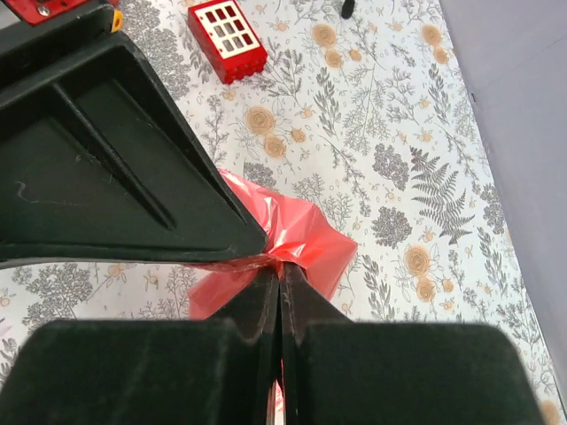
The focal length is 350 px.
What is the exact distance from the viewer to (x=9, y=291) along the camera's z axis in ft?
1.132

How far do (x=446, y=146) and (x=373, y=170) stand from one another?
0.471 ft

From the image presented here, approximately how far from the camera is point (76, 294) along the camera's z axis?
36.1 centimetres

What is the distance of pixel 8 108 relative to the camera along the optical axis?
0.253 feet

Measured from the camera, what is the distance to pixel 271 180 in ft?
1.471

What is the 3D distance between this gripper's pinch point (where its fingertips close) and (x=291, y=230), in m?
0.015

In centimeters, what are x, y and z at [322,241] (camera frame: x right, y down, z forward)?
(1.6, 1.0, 14.2)

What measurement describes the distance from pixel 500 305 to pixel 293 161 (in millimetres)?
370

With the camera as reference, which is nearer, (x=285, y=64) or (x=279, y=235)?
(x=279, y=235)

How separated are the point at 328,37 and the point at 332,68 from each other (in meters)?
0.053

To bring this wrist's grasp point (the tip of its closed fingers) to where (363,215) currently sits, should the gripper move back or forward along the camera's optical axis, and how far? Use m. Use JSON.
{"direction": "forward", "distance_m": 0.325}

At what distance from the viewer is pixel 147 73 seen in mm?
97

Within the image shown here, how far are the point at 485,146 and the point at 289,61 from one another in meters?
0.347

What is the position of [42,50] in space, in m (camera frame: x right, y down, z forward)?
(-0.056, -0.039, 0.080)

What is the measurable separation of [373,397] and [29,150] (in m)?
0.099

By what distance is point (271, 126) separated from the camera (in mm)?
464

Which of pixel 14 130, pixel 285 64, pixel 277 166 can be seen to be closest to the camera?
pixel 14 130

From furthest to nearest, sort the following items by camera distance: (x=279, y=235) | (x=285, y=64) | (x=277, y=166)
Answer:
(x=285, y=64) → (x=277, y=166) → (x=279, y=235)

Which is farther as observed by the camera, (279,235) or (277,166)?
(277,166)

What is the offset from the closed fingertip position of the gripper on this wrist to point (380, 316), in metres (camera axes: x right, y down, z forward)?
(0.126, 0.110, 0.300)

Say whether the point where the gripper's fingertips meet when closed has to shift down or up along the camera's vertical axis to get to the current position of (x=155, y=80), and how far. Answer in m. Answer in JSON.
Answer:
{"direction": "up", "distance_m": 0.058}

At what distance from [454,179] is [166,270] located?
0.434m

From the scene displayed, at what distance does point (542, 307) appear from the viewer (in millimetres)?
523

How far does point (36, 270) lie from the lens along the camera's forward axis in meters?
0.355

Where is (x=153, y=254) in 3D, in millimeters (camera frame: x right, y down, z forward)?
(-38, 11, 101)

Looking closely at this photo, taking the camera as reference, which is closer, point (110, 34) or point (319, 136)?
point (110, 34)

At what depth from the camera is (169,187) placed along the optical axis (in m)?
0.107
